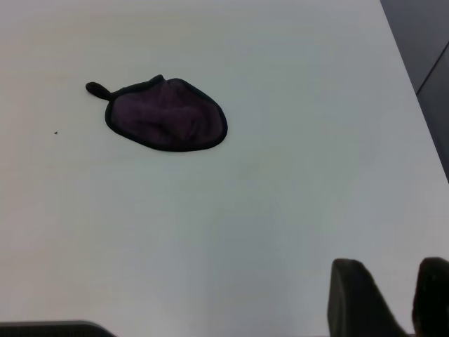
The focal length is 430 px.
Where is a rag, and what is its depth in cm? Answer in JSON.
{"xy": [167, 114], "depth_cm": 56.8}
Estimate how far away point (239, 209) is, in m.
0.524
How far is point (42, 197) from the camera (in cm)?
51.5
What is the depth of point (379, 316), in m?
0.092
